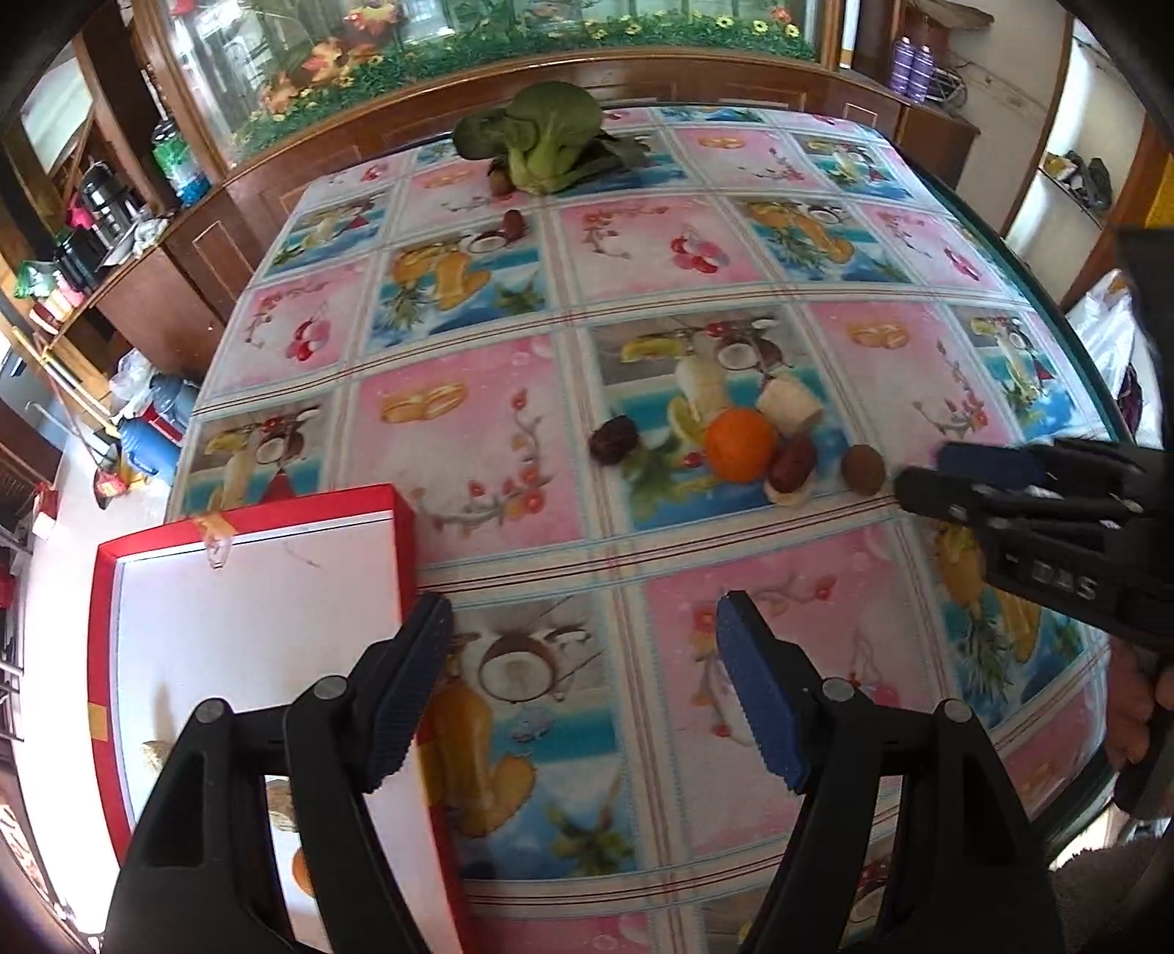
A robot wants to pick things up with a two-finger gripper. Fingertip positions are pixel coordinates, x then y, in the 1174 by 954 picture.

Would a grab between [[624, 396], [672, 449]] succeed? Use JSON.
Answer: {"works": false, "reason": "slips"}

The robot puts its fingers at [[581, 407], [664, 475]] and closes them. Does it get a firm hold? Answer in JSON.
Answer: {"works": true}

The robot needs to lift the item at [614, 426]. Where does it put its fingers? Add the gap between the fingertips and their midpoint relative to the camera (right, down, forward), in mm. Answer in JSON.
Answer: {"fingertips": [[590, 420], [641, 473]], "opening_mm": 38, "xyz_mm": [15, -18, 214]}

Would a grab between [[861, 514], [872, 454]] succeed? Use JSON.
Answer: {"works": true}

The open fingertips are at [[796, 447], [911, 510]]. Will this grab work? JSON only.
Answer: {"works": false, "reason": "blocked"}

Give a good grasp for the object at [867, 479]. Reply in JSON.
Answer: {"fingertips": [[842, 517], [861, 439]]}

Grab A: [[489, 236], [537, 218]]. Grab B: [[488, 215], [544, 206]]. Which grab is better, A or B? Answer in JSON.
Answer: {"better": "A", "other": "misses"}

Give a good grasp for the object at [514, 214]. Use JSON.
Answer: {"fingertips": [[492, 231], [538, 223]]}

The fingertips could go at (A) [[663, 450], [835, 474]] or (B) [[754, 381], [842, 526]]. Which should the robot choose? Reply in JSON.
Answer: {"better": "A", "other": "blocked"}

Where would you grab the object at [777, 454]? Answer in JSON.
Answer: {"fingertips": [[712, 394], [797, 548]]}

